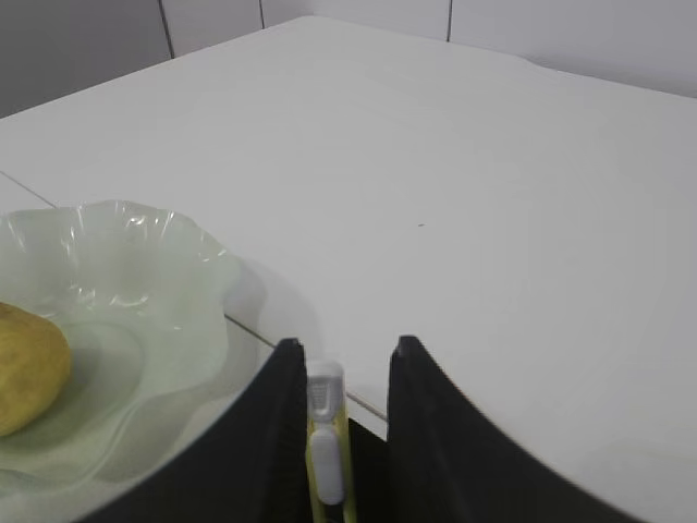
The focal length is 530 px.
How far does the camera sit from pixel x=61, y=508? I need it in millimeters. About 259 mm from the camera.
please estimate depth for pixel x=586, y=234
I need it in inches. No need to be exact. 17 in, roughly.
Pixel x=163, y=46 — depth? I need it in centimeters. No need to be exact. Pixel x=163, y=46 sits about 124 cm away.
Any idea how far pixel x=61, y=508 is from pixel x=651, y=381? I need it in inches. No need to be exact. Roughly 13 in.
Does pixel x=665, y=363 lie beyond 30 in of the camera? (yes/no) no
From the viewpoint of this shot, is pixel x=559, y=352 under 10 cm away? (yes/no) no
